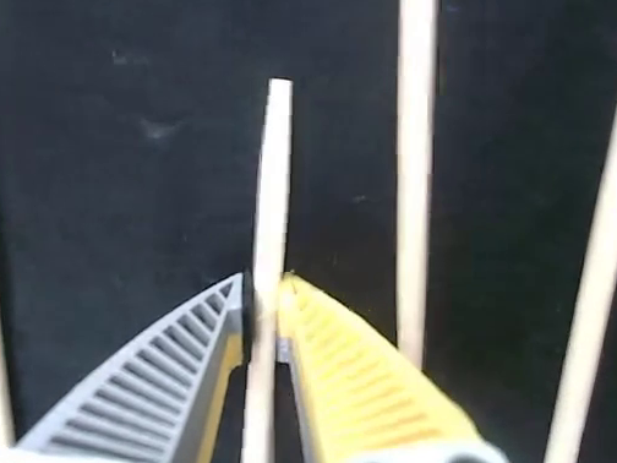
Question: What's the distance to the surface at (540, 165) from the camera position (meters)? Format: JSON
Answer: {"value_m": 0.142}

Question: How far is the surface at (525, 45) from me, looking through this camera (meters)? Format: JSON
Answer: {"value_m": 0.132}

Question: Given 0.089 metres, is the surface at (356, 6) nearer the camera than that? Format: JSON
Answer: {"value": false}

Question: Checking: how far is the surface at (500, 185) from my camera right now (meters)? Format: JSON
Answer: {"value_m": 0.144}

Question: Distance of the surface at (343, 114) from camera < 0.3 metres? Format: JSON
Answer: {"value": true}

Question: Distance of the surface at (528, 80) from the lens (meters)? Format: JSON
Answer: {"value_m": 0.135}

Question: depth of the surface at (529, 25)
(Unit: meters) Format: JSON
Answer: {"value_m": 0.131}

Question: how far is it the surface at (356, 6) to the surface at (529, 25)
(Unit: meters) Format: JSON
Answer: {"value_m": 0.040}

